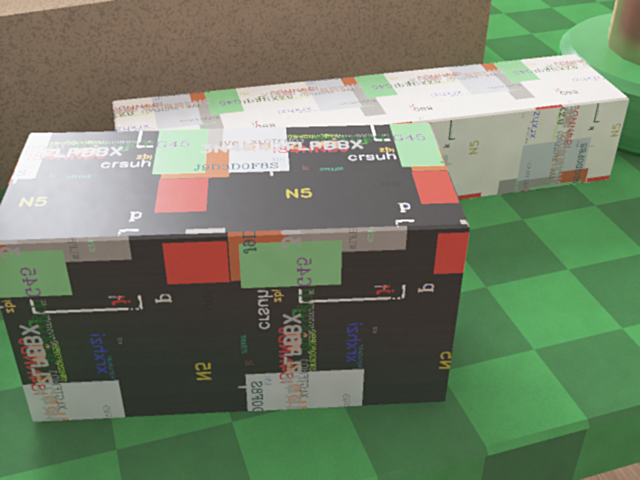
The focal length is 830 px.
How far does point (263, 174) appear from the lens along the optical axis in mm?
240

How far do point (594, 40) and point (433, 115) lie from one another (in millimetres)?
128

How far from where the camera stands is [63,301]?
0.738 feet

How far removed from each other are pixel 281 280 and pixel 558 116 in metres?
0.169

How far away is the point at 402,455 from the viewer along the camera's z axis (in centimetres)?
24.4

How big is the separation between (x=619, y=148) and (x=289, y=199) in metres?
0.216

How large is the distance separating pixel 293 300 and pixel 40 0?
387mm

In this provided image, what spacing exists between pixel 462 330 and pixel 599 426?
0.181 ft

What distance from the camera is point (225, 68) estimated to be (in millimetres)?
371

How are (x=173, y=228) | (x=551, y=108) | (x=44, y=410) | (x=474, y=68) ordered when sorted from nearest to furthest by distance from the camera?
(x=173, y=228) → (x=44, y=410) → (x=551, y=108) → (x=474, y=68)

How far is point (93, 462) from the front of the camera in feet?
0.789

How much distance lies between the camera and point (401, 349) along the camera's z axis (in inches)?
9.65

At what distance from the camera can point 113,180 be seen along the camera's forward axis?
23.6 centimetres

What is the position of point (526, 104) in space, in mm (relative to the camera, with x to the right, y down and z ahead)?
(84, -55, 338)

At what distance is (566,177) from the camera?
36.1 centimetres

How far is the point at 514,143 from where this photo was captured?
0.343m

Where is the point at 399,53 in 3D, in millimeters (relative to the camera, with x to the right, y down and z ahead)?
(39, -91, 406)

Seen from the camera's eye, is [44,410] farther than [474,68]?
No

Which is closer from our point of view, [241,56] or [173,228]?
[173,228]

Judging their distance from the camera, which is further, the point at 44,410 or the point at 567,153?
the point at 567,153

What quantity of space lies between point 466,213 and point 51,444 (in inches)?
7.37

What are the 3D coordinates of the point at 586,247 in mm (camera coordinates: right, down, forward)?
(105, 3, 328)

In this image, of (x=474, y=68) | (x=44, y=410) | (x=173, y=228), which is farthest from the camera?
(x=474, y=68)
